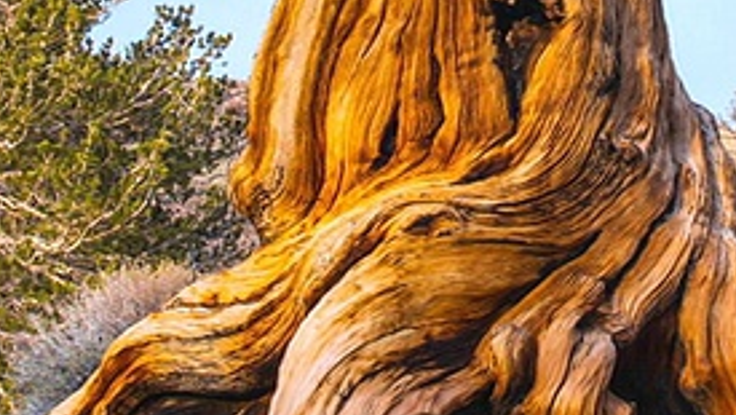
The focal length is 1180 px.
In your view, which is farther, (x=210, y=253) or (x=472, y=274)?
(x=210, y=253)

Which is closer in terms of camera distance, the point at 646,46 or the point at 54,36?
the point at 646,46

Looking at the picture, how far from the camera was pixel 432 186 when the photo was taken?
5.42m

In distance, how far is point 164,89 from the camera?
535 inches

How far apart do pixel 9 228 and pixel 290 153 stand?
7994 millimetres

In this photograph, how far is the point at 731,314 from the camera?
5213 millimetres

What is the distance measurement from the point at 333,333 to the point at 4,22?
33.1ft

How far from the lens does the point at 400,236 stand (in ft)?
17.0

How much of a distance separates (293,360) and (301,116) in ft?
5.02

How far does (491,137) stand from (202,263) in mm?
8369

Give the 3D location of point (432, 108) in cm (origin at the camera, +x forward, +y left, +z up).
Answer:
(586, -32, 49)

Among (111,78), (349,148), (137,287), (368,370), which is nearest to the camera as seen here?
(368,370)

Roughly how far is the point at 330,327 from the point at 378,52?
163 cm

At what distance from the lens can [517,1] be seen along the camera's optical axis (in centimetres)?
590

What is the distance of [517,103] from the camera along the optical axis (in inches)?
232

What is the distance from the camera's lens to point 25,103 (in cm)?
1236

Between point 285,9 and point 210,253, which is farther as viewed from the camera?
point 210,253

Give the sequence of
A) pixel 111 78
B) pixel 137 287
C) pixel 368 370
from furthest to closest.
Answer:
pixel 111 78 → pixel 137 287 → pixel 368 370

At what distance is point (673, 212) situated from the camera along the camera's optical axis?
5.62 meters

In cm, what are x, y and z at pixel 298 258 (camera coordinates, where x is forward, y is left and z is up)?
(552, 32, -24)

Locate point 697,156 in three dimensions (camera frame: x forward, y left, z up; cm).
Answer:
(595, -167, 26)

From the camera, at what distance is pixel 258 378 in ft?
17.9

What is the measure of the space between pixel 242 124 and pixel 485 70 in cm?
838
